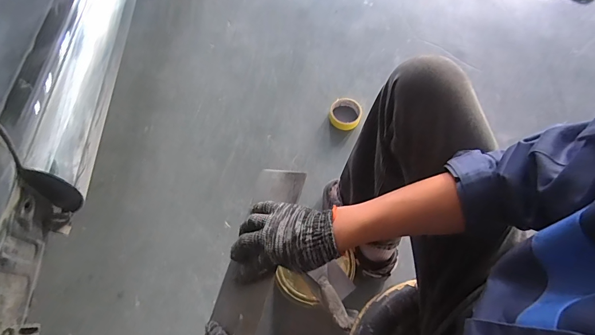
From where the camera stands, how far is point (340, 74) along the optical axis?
1031mm

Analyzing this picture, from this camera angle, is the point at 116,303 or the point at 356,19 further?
the point at 356,19

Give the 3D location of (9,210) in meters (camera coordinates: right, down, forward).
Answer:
(-0.315, 0.047, 0.368)

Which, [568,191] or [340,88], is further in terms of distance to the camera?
[340,88]

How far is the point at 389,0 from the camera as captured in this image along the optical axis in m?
1.148

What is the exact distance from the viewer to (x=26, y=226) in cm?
39.9

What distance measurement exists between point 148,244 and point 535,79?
124.8 cm

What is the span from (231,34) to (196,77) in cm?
21.9

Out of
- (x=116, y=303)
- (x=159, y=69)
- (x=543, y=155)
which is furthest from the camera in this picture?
(x=159, y=69)

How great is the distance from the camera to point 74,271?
785 millimetres

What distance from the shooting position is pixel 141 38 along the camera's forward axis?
1036 mm

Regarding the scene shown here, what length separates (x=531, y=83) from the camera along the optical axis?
3.559 ft

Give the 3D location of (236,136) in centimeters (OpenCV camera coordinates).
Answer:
(-16.8, -8.4, 92.6)

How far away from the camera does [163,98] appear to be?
98.3 cm

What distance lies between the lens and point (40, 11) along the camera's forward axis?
34.1 centimetres

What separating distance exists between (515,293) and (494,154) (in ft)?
0.548

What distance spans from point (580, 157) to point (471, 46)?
3.232 feet

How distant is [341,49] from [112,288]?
0.927m

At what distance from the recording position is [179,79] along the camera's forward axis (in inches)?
40.02

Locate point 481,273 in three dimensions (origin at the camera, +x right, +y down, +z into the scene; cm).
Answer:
(24.8, 14.3, 45.5)

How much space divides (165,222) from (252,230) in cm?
43.9

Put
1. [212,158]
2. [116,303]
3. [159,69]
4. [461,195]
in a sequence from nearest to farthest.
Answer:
[461,195], [116,303], [212,158], [159,69]
